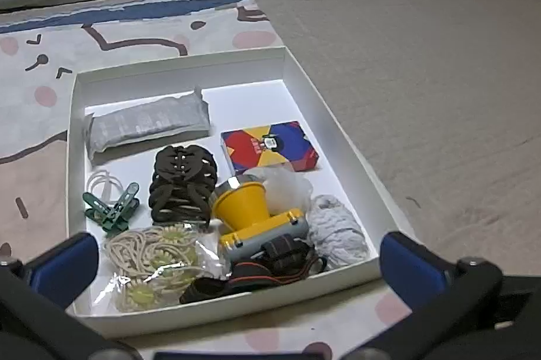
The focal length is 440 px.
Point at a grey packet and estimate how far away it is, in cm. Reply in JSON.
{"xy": [149, 123], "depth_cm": 47.4}
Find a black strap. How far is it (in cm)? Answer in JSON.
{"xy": [263, 270], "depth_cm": 31.3}
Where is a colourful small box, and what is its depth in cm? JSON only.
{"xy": [269, 152], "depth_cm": 45.4}
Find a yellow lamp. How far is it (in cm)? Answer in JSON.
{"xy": [254, 211], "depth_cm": 35.8}
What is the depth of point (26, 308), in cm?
6.6
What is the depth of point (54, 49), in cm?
60.4
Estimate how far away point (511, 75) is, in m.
0.649
